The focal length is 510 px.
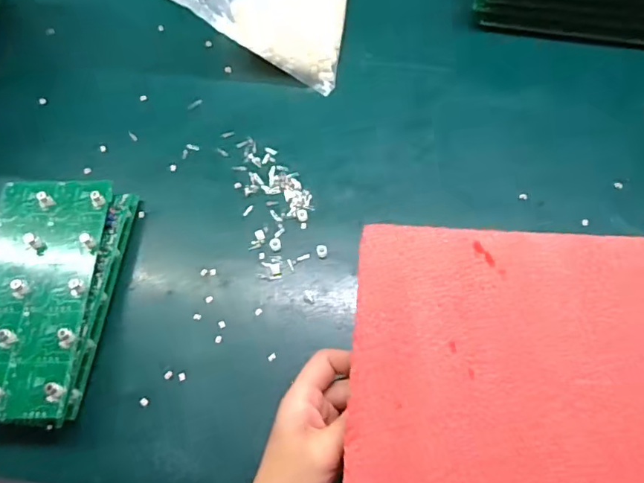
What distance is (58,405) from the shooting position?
0.412 m

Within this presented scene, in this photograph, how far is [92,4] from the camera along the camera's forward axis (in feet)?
2.360

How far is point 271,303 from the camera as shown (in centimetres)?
47.9

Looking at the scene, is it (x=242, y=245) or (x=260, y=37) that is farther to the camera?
(x=260, y=37)

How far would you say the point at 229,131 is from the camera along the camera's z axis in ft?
1.923

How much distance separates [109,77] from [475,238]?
510 mm

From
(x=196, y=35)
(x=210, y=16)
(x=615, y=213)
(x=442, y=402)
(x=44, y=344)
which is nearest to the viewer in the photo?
(x=442, y=402)

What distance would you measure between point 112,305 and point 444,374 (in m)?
0.327

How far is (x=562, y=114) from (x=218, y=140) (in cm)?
36.7

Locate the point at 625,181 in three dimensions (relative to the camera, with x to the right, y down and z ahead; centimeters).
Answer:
(31.1, -6.1, 51.3)

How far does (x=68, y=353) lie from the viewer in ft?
1.426

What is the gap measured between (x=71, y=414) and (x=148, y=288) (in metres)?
0.127

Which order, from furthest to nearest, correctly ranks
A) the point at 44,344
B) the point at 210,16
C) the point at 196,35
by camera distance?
the point at 196,35 > the point at 210,16 > the point at 44,344

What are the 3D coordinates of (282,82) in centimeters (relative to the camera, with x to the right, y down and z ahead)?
(-4.5, -18.3, 61.9)

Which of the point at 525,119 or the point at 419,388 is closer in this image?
the point at 419,388

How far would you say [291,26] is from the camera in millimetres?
596

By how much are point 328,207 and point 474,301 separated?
0.242 metres

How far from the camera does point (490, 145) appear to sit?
20.85 inches

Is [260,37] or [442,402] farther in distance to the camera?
[260,37]

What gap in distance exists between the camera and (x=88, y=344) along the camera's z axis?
0.458 metres

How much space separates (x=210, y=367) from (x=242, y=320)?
0.051 m

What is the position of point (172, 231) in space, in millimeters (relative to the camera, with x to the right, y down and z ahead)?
(-149, -9, 525)

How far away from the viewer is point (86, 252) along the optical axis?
0.480 meters
